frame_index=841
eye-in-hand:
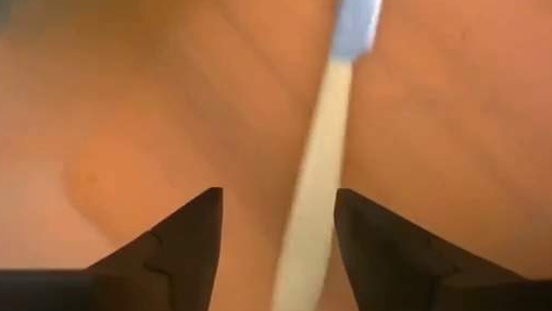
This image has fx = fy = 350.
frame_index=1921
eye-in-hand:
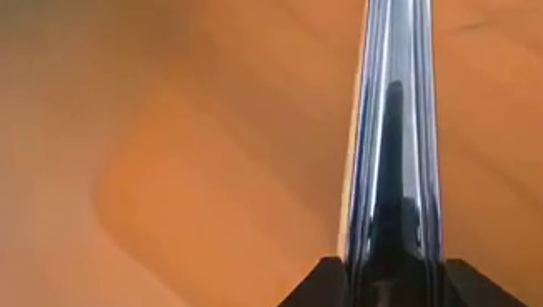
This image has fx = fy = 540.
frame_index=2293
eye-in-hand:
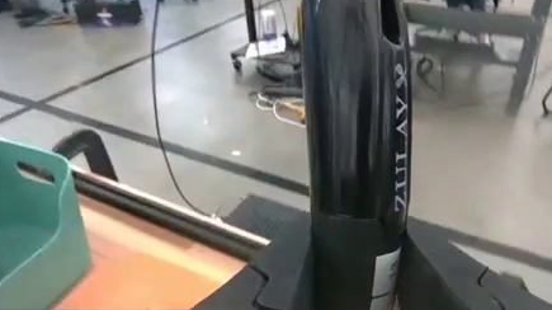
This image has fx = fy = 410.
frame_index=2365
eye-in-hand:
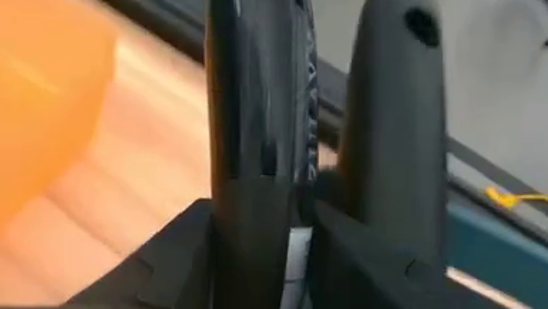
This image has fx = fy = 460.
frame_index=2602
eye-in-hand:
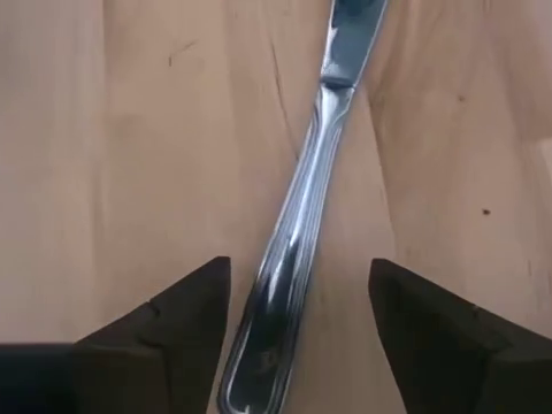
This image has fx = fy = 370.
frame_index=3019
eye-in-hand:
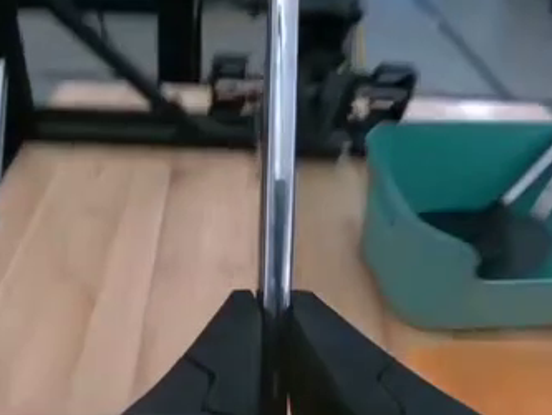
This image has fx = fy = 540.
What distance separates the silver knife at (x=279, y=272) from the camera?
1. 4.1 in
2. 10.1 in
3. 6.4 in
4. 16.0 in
1
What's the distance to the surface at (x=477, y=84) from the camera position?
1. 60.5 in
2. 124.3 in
2
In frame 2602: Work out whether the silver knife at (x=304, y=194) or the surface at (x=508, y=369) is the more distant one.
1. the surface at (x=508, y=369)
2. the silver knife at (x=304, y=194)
2
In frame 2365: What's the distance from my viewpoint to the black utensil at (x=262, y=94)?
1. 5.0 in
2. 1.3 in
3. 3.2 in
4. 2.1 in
3
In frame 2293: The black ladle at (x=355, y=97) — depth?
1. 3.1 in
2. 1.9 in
1
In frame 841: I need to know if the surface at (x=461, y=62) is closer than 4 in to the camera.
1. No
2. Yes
1
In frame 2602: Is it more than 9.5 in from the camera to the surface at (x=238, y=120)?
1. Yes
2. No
2
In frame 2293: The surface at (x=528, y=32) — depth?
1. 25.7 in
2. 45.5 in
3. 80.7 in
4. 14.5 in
3
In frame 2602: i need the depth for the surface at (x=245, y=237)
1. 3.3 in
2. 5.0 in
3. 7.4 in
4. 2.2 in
2
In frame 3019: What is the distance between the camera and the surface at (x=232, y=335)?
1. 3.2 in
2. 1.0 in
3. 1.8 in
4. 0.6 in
1
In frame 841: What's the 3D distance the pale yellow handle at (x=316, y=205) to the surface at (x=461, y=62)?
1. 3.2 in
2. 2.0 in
1
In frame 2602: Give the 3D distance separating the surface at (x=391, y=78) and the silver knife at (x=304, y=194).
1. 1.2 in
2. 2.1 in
2
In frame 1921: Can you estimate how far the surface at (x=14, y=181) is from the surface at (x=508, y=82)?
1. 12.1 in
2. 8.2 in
2
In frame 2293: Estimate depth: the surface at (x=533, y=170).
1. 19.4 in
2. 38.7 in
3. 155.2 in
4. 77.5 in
4
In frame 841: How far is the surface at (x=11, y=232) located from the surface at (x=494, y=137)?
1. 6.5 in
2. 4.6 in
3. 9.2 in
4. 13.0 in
3
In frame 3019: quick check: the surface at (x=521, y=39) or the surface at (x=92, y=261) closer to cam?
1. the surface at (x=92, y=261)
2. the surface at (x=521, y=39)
1
